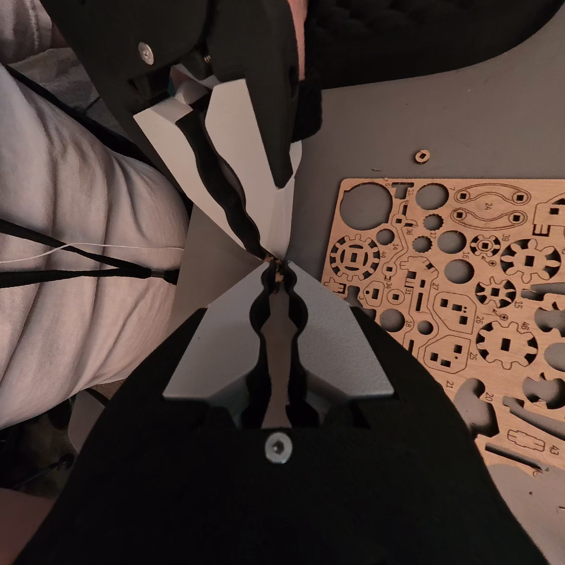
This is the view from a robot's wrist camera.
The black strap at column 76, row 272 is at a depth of 22.7 cm.
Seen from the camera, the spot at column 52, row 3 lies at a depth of 8.1 cm.
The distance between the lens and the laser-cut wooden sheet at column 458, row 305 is 12.6 cm.
